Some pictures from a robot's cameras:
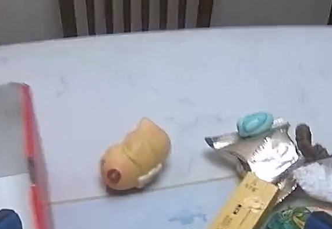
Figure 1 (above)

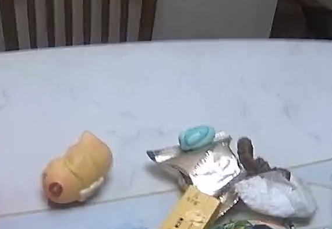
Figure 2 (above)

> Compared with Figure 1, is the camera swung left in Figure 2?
no
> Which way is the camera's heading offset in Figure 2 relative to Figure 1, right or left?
right
